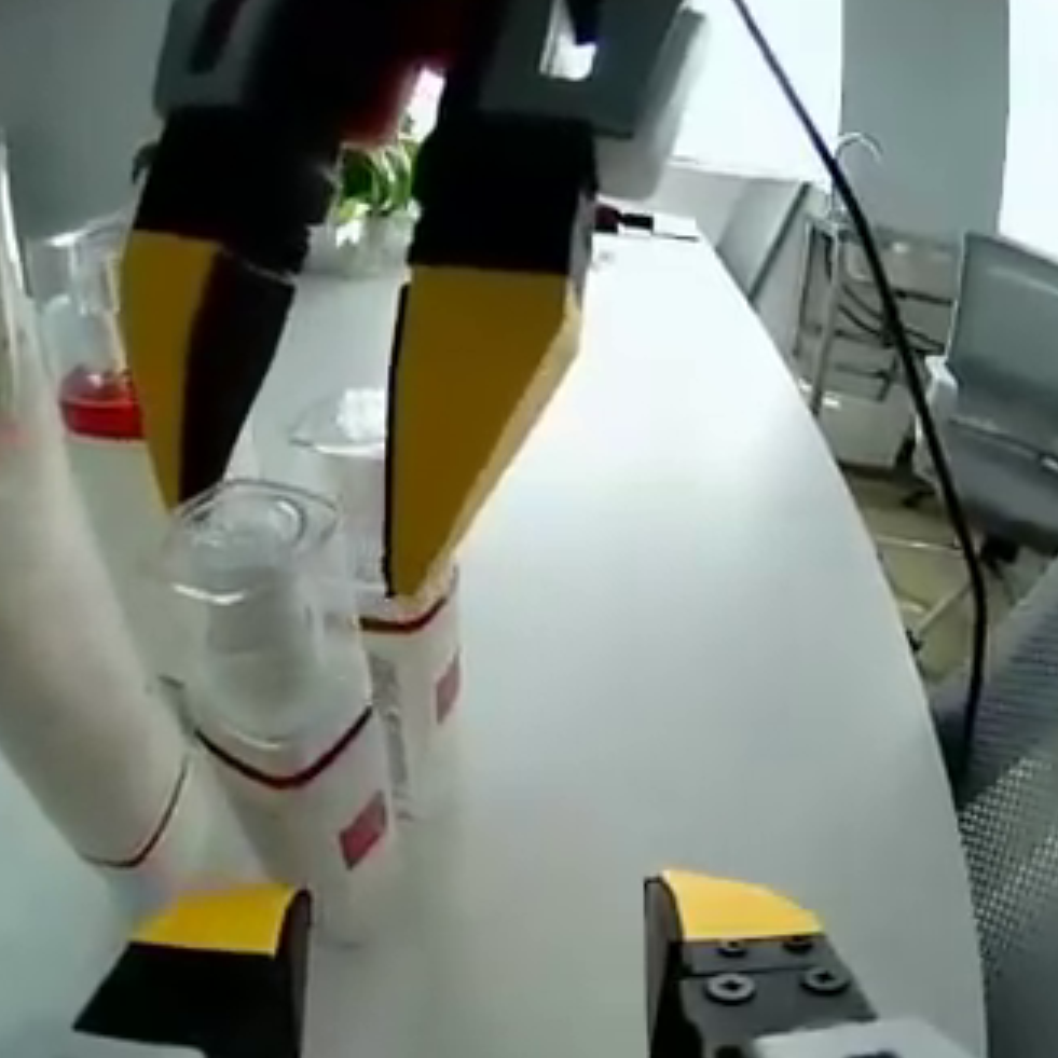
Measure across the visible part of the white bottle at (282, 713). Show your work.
Physical size ≈ 3.1 cm
Opposite edges: (196, 731), (371, 696)
Size in the image = √((371 - 196)² + (731 - 696)²) = 178 px
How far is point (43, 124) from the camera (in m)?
2.066
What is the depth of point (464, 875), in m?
0.177
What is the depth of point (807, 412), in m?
0.440
